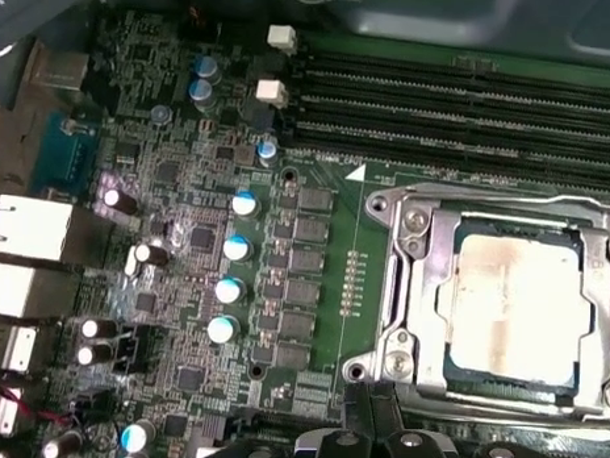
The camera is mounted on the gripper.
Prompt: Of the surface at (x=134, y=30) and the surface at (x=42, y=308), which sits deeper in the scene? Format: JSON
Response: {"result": "surface at (x=134, y=30)"}

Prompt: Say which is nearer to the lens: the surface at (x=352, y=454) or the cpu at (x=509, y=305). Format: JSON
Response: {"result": "surface at (x=352, y=454)"}

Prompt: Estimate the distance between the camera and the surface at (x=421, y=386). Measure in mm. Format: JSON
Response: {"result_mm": 164}

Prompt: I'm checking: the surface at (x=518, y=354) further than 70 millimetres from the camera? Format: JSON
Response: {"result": true}

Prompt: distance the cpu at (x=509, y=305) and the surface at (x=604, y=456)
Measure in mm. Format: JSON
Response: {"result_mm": 56}

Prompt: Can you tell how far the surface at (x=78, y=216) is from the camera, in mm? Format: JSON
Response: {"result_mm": 162}

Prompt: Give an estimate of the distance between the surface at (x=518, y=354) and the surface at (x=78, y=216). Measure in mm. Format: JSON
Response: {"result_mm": 143}

